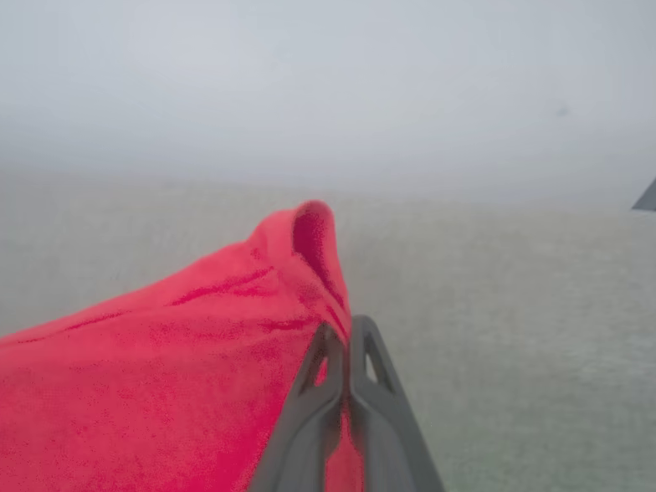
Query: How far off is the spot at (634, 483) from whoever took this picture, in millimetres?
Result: 180 millimetres.
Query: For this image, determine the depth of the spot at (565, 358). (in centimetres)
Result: 21.4 centimetres.
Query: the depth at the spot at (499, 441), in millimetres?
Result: 195 millimetres.
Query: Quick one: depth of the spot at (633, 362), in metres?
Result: 0.210 metres.
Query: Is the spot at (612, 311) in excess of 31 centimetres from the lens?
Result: No.
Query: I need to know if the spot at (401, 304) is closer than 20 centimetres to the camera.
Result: No.
